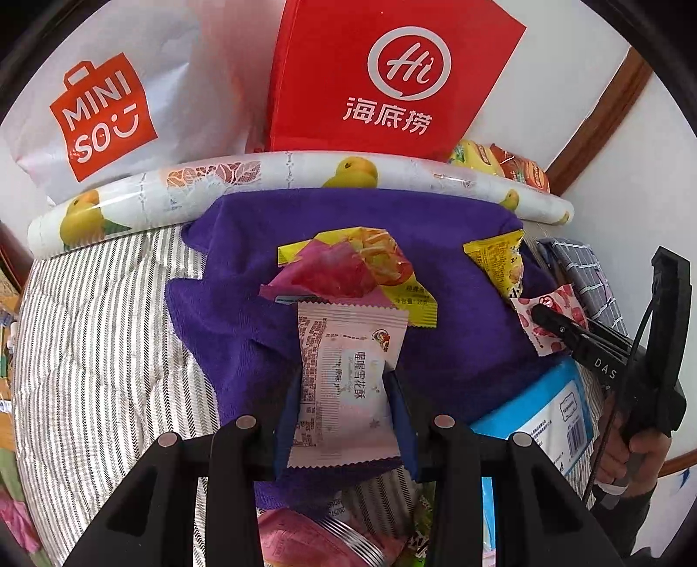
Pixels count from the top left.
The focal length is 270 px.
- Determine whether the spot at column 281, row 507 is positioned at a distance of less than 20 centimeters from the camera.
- Yep.
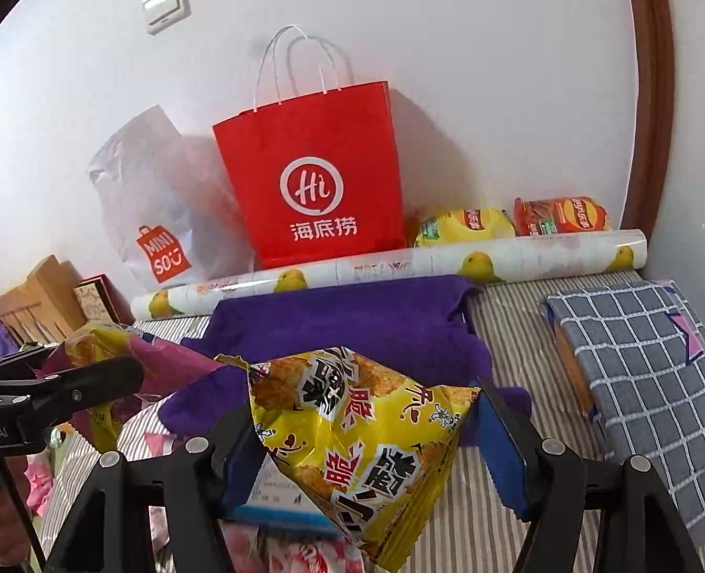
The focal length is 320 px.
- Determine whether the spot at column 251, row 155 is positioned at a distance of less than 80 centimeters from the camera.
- Yep.
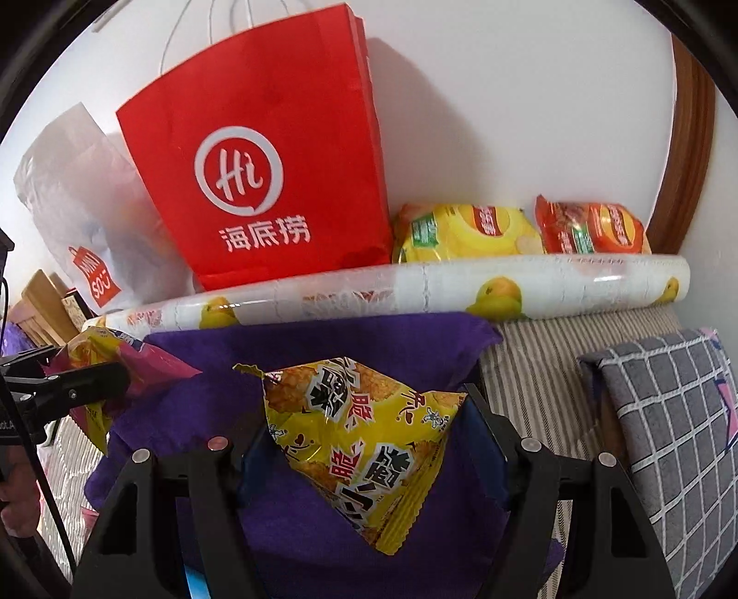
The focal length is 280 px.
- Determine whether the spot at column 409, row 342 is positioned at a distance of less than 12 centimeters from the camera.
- Nope.
